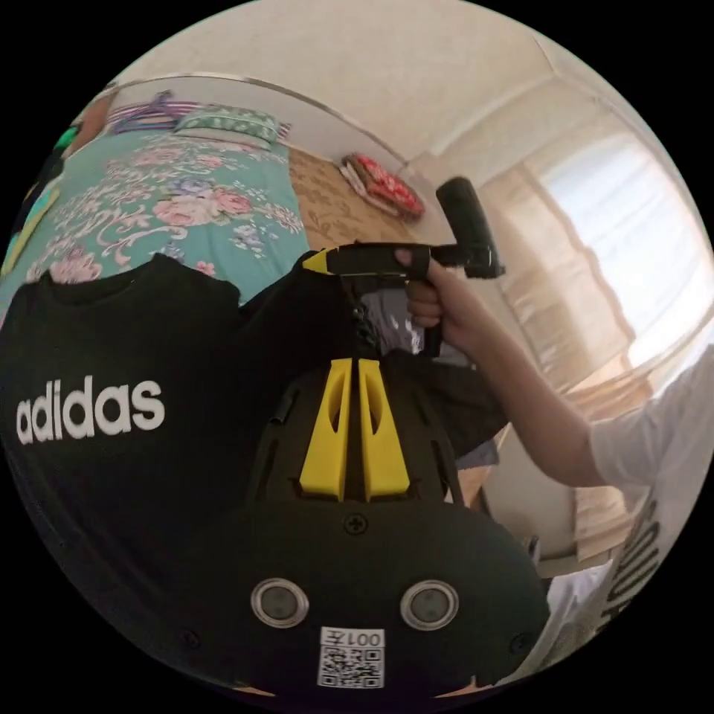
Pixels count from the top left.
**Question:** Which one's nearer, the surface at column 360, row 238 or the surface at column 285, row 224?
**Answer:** the surface at column 285, row 224

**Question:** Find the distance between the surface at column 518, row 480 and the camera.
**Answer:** 1.104 meters

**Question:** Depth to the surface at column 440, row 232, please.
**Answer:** 1.249 meters

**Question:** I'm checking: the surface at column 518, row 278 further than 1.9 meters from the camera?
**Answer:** no

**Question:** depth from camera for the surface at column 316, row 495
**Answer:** 0.060 meters

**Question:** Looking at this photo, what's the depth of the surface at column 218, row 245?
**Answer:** 0.308 meters

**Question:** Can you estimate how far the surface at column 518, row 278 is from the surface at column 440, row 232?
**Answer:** 0.628 meters

